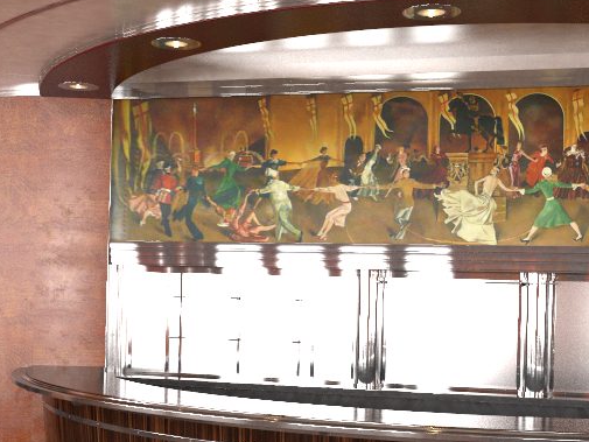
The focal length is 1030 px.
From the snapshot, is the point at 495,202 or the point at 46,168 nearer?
the point at 495,202

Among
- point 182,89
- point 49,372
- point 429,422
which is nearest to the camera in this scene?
point 429,422

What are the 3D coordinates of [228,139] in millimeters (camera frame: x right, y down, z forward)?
(-608, -738, 9452)

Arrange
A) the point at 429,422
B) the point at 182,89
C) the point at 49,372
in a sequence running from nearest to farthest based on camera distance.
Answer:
1. the point at 429,422
2. the point at 49,372
3. the point at 182,89

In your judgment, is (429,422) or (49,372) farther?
(49,372)

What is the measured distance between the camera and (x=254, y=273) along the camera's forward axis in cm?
950

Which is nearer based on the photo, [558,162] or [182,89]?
[558,162]

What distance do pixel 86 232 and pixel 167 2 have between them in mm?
3419

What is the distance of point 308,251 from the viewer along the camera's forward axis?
30.1ft

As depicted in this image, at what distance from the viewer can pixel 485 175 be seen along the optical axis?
8.94 meters

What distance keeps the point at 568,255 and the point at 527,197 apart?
0.59 meters

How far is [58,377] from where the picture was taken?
818 centimetres

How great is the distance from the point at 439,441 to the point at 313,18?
9.14 ft

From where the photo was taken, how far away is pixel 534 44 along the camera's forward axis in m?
8.55

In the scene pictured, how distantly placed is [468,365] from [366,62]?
2776 mm

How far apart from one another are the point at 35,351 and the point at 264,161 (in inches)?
108

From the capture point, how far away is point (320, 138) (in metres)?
9.27

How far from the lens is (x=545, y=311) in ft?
28.8

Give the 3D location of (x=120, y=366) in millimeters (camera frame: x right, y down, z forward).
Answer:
(-1656, 1389, 9715)

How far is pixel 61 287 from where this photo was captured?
373 inches

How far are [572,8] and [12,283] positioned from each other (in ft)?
18.2

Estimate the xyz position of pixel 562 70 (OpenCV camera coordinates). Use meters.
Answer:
(2.20, -1.23, 8.81)

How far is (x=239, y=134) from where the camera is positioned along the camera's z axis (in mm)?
9432
